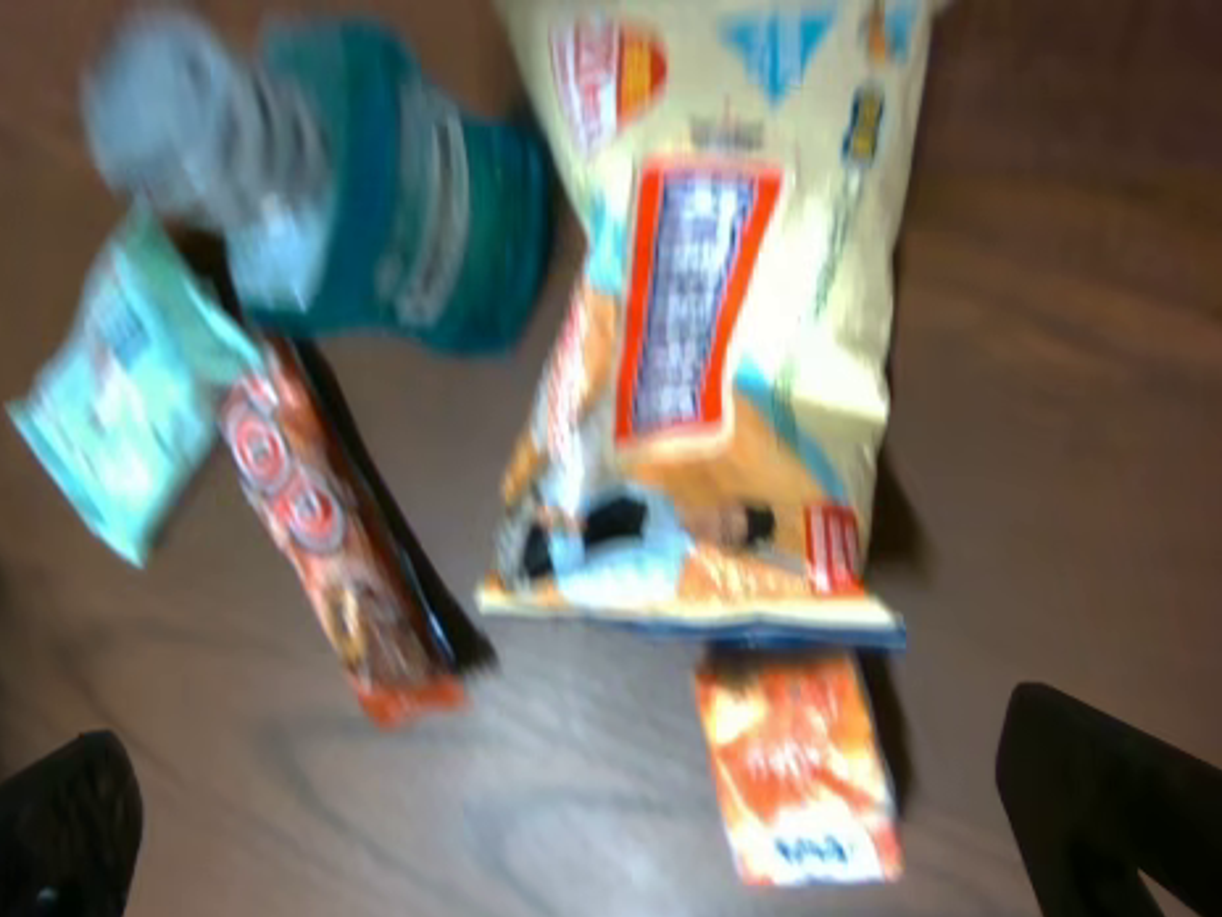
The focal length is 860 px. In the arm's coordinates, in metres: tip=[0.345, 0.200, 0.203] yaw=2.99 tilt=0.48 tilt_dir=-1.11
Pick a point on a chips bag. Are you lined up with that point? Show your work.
Chips bag: at (725, 106)
Where the gripper would land: (703, 564)
Offset right in the image ≈ 0.009 m
Offset up in the image ≈ 0.123 m
Image right, in the arm's axes = (cos(yaw), sin(yaw)) = (cos(2.99), sin(2.99)) = (-0.989, 0.151)
Image up, in the arm's axes = (-sin(yaw), cos(yaw)) = (-0.151, -0.989)
Move = offset right × image right + offset up × image up = 0.009 × (-0.989, 0.151) + 0.123 × (-0.151, -0.989) = (-0.027, -0.120) m
Target = tip + move = (0.345, 0.200) + (-0.027, -0.120) = (0.318, 0.080) m
Distance to move = √((-0.027)² + (-0.120)²) = 0.123 m
Lined up (within 0.02 m)? 0.123 ≥ 0.02, so no
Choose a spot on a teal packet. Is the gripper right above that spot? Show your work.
Teal packet: at (111, 420)
Where the gripper would land: (703, 564)
Offset right in the image ≈ -0.226 m
Offset up in the image ≈ 0.043 m
Image right, in the arm's axes = (cos(yaw), sin(yaw)) = (cos(2.99), sin(2.99)) = (-0.989, 0.151)
Image up, in the arm's axes = (-sin(yaw), cos(yaw)) = (-0.151, -0.989)
Move = offset right × image right + offset up × image up = -0.226 × (-0.989, 0.151) + 0.043 × (-0.151, -0.989) = (0.217, -0.077) m
Target = tip + move = (0.345, 0.200) + (0.217, -0.077) = (0.562, 0.123) m
Distance to move = √(0.217² + (-0.077)²) = 0.230 m
Lined up (within 0.02 m)? 0.230 ≥ 0.02, so no
